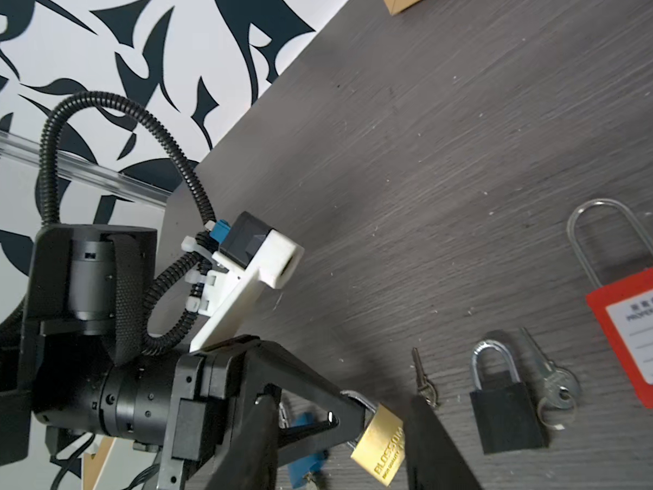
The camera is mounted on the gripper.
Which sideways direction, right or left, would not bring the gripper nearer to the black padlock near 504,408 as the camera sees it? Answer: Left
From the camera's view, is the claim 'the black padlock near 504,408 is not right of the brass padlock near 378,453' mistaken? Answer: Yes
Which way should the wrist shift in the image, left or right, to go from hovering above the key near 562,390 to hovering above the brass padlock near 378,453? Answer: Left
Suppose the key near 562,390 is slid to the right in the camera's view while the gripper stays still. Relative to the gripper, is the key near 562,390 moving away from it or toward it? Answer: Away from it
